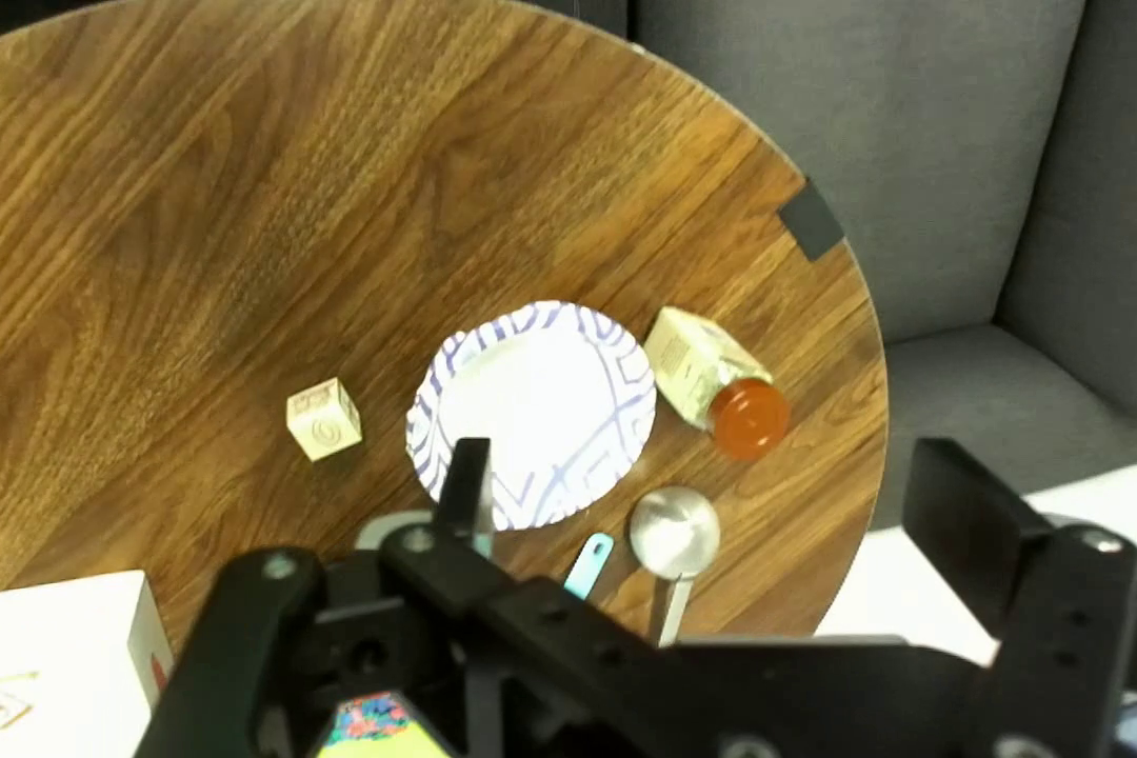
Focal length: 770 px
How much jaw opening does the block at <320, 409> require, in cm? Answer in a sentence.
The block at <320, 409> is approximately 3.6 cm in width.
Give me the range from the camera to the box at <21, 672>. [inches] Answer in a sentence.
From the viewpoint of this photo, the box at <21, 672> is 16.3 in away.
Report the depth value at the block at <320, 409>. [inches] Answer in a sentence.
The block at <320, 409> sits 16.6 in from the camera.
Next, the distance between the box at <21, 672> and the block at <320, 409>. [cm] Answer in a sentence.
A straight line from the box at <21, 672> to the block at <320, 409> would be 21.2 cm long.
